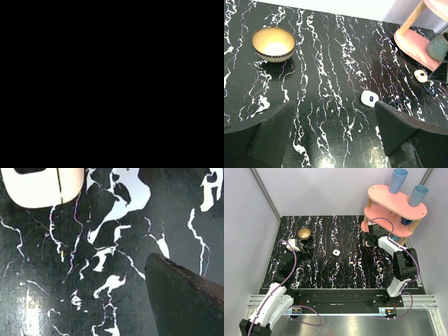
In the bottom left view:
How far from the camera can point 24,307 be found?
0.22 metres

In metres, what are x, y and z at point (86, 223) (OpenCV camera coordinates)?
(-0.016, -0.018, 0.212)

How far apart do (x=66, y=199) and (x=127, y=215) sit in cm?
4.7

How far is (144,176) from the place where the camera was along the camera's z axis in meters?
0.21

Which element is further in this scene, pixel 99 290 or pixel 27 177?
pixel 99 290

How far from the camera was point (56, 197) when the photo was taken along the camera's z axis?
18.2cm

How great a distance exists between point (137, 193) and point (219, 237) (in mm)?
63

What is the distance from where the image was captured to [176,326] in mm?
121

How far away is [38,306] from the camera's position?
22.2 cm

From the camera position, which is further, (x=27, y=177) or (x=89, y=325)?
(x=89, y=325)

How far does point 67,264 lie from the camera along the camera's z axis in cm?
21.8

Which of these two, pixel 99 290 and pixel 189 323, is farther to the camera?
pixel 99 290

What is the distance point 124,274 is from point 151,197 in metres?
0.05

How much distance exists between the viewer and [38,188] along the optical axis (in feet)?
0.58

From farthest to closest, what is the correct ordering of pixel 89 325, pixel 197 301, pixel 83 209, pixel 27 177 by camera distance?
pixel 89 325 → pixel 83 209 → pixel 27 177 → pixel 197 301

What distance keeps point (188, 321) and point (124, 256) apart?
4.59 inches

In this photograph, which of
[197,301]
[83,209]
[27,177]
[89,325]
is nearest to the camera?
[197,301]

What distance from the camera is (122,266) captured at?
22.7 centimetres

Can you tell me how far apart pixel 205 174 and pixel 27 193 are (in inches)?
4.41

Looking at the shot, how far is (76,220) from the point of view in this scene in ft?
0.69

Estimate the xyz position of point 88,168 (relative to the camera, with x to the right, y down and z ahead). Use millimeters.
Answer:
(-14, -50, 202)

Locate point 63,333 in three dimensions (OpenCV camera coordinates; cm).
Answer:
(-3.3, 5.4, 23.2)

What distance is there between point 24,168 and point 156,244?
0.10 m
